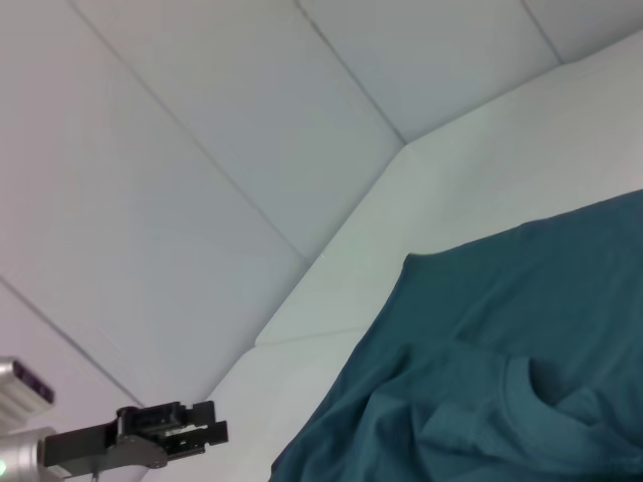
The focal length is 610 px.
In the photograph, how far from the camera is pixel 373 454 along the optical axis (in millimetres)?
541

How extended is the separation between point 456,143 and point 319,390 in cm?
59.0

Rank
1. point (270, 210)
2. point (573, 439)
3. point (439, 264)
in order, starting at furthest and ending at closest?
point (270, 210), point (439, 264), point (573, 439)

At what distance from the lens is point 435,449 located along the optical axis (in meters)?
0.49

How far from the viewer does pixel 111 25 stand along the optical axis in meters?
1.04

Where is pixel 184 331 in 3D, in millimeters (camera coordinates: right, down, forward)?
(-237, 146, 1012)

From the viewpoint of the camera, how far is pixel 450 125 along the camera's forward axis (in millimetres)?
1253

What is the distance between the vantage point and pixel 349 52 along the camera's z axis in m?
1.30

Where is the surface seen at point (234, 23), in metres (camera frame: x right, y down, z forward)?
(-0.179, -0.428, 1.188)

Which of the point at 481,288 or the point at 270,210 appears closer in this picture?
the point at 481,288

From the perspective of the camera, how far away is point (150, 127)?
1.05 m

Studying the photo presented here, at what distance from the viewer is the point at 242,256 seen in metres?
1.10

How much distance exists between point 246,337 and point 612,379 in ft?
2.41

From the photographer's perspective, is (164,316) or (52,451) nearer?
(52,451)

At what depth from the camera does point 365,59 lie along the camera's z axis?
1288mm

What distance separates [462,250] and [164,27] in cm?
69.6

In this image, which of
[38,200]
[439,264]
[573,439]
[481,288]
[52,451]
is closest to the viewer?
[573,439]

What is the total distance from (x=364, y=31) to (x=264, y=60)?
213mm

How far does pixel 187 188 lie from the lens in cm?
106.5

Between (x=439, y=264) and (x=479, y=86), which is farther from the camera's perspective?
(x=479, y=86)

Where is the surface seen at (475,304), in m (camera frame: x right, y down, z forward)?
(0.154, 0.063, 0.632)

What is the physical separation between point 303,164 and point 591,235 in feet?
2.32

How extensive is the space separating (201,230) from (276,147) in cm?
24.1
